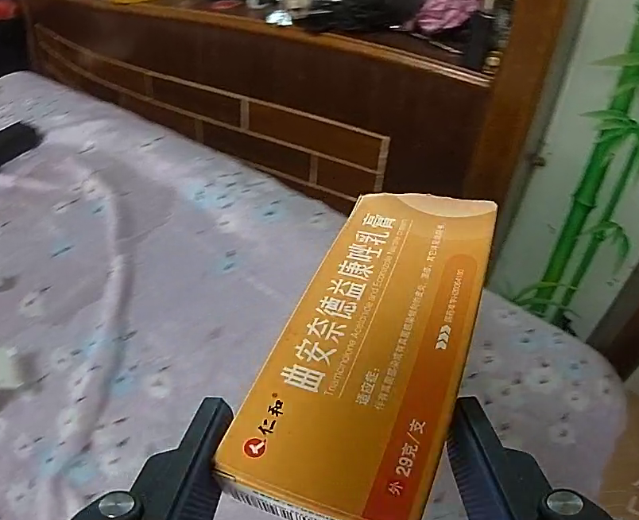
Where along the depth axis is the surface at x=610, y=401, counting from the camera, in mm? 287 mm.
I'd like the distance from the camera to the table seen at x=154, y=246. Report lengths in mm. 371 mm.
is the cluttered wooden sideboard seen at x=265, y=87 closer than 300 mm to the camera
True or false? False.
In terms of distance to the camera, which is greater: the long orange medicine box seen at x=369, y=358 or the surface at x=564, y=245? The surface at x=564, y=245.
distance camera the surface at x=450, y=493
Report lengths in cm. 24.1 cm.
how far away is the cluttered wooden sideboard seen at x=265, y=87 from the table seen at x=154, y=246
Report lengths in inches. 12.4 in.
